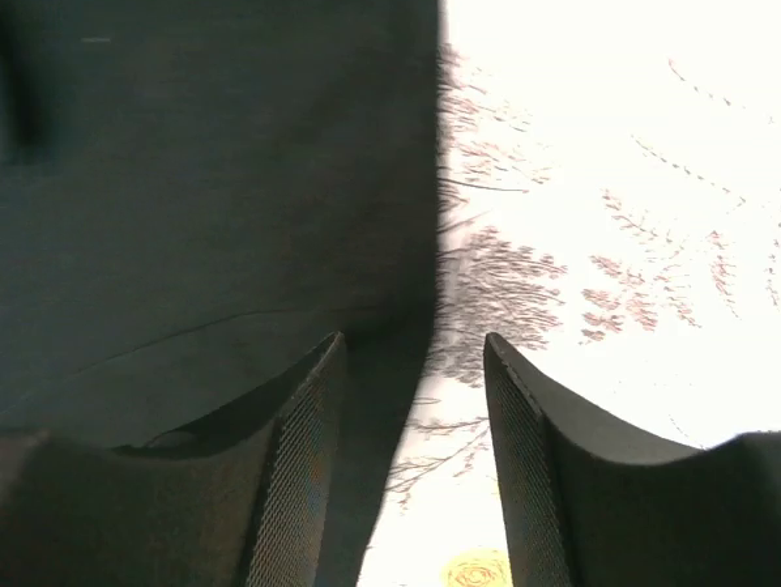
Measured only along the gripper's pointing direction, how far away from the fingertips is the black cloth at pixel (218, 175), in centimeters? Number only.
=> 3.4
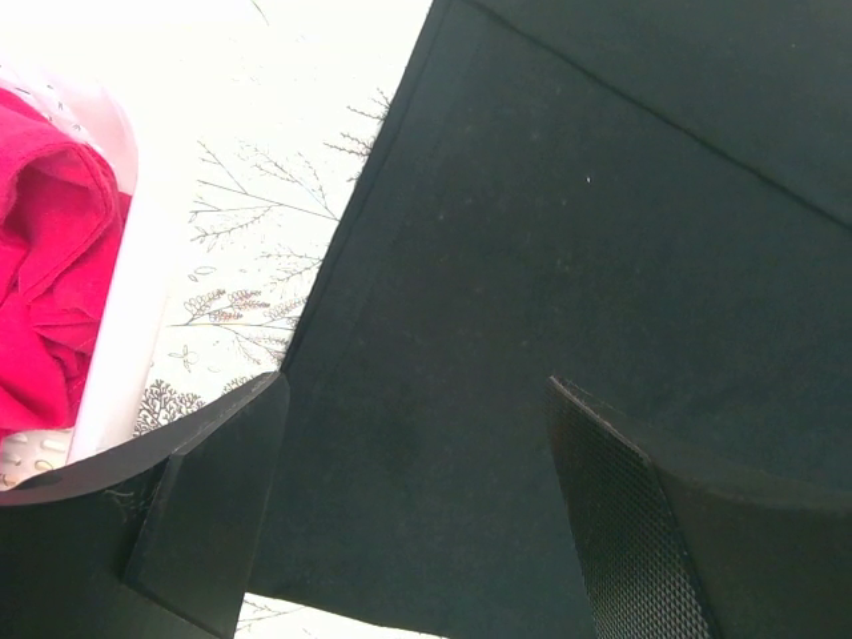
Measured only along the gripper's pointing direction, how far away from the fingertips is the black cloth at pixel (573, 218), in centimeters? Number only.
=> 11.9
